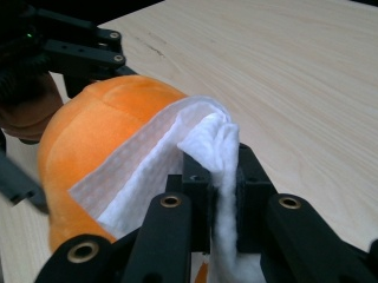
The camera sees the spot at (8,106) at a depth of 7 inches.
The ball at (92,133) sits 4 inches from the camera.
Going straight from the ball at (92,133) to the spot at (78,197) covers 1 inch.
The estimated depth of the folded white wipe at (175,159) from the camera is 4 inches.
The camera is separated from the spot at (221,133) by 4 inches.
